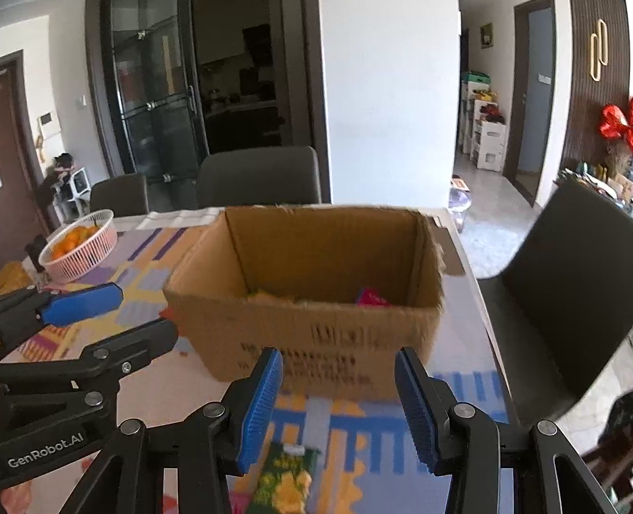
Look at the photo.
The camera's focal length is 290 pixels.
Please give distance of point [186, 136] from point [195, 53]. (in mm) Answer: 519 mm
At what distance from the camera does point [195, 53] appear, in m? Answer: 1.254 m
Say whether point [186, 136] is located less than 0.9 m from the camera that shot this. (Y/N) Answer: N
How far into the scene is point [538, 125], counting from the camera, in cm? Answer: 233.0 cm
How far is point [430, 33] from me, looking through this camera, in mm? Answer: 918 mm
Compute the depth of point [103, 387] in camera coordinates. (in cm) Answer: 8.3 cm
